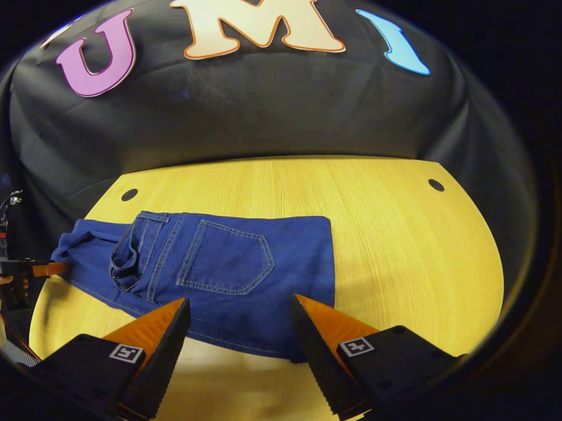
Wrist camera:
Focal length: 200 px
### Distance of the cloth wall seen at (x=237, y=107) from the lens in meters? Answer in JSON.
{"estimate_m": 0.404}

### Say the depth of the jeans seen at (x=237, y=268). Give it in meters. Answer in JSON.
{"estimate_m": 0.261}

### What distance separates pixel (x=271, y=141) from the camera in meters? Answer in JSON.
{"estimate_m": 0.496}

### Depth reading at pixel (x=347, y=112) in meters? Answer in JSON.
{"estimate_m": 0.421}

